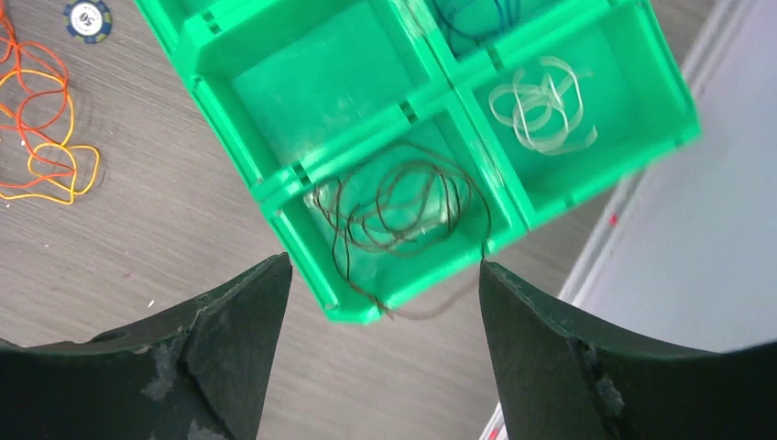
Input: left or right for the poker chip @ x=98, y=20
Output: left
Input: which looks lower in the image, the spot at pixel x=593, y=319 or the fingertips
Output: the spot at pixel x=593, y=319
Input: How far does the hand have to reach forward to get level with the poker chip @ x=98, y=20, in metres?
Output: 0.273 m
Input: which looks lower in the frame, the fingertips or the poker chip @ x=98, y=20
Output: the fingertips
